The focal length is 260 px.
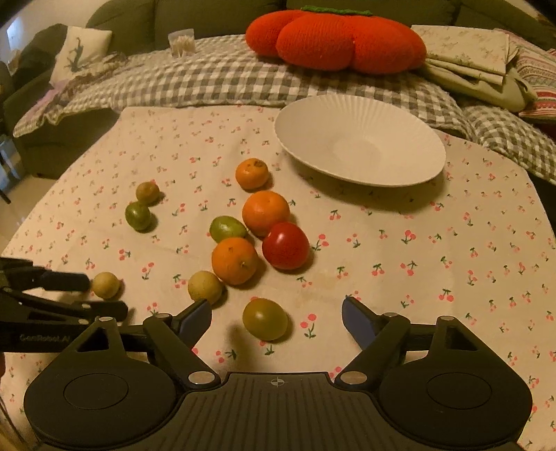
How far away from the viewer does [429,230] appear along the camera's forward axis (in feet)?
0.75

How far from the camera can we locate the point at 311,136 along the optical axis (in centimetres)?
30.7

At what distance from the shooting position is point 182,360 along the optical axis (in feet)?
0.21

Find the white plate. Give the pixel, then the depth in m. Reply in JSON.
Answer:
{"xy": [382, 115], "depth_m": 0.323}

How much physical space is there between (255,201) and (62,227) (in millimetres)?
276

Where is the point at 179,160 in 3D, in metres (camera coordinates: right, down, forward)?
(-0.135, -0.108, 0.321)

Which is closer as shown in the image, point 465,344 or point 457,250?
point 465,344

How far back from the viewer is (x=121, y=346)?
0.209 feet

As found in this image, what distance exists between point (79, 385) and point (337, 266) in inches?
7.75

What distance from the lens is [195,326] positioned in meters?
0.11

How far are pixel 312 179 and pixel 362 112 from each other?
15.3 centimetres

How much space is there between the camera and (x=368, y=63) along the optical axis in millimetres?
325

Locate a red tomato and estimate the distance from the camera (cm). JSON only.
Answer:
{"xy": [285, 245], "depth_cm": 19.8}

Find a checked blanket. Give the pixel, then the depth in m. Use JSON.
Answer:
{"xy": [208, 83], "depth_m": 0.400}

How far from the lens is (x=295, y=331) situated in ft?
0.59

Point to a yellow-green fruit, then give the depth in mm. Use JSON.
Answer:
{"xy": [264, 318], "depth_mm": 168}

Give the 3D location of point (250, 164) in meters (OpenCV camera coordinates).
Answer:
(-0.030, -0.078, 0.262)

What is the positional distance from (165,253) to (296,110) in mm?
243

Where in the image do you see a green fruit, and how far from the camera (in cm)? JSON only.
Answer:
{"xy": [228, 228], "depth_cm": 21.5}

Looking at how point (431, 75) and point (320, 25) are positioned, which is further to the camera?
point (431, 75)

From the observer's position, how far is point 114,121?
1.597 ft

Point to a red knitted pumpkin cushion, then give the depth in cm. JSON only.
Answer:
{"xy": [333, 37], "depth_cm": 30.3}

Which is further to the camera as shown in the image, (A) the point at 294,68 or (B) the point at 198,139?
(A) the point at 294,68
